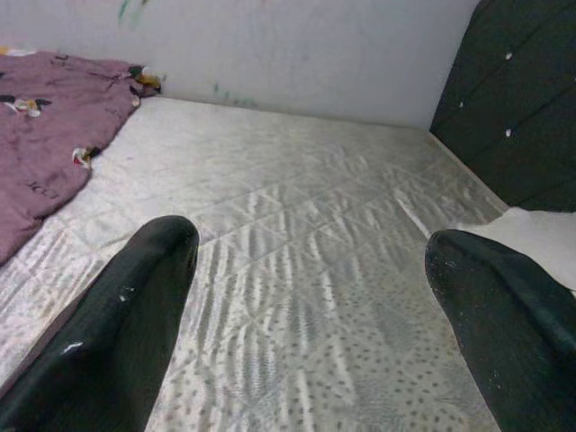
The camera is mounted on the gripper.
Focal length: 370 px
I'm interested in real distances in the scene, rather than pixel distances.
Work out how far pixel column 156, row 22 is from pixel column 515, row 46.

1.089 m

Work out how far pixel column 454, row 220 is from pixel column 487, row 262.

0.899 m

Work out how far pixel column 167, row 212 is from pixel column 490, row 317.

0.723 m

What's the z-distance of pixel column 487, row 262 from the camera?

0.077 m

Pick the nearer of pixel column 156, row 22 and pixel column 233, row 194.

pixel column 233, row 194

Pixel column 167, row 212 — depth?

0.736 m

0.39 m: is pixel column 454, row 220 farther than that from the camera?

yep

